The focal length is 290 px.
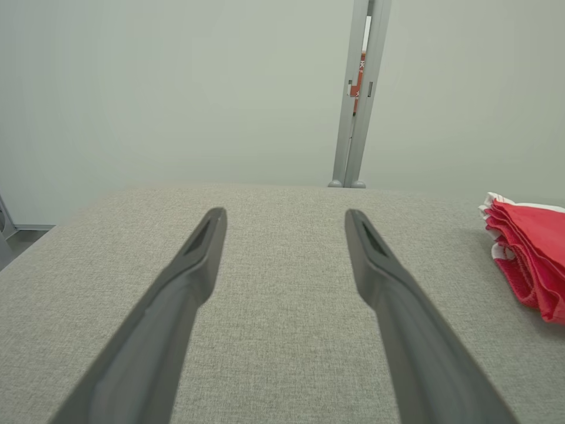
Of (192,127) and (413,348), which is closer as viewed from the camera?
(413,348)

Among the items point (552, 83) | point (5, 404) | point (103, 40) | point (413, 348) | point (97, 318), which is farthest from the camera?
point (552, 83)

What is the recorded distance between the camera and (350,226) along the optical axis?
0.330 ft

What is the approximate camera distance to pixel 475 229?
367 millimetres

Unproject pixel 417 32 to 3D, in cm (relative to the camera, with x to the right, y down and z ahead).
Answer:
(30.1, -40.0, 62.0)

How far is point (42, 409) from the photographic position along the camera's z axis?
0.587ft

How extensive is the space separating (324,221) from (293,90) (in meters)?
0.437

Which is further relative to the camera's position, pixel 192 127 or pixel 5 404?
pixel 192 127

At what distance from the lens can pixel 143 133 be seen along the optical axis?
721mm

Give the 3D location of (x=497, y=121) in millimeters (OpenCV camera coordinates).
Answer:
(547, -230, 720)

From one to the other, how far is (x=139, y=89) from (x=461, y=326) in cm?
75.9

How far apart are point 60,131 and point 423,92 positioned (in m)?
0.916

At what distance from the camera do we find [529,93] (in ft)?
2.249

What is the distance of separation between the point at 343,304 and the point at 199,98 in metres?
0.613

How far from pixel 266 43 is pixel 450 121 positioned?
1.617 feet

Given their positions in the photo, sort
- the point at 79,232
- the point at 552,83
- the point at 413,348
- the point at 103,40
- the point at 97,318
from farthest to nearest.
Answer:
1. the point at 552,83
2. the point at 103,40
3. the point at 79,232
4. the point at 97,318
5. the point at 413,348

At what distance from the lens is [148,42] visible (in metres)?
0.619

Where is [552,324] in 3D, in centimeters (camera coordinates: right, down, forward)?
(23.3, 9.7, 24.3)

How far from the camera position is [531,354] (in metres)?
0.221

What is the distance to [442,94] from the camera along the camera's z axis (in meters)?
0.688

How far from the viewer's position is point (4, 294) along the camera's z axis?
0.265 meters

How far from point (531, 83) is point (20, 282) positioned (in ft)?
3.385

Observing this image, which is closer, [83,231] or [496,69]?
[83,231]
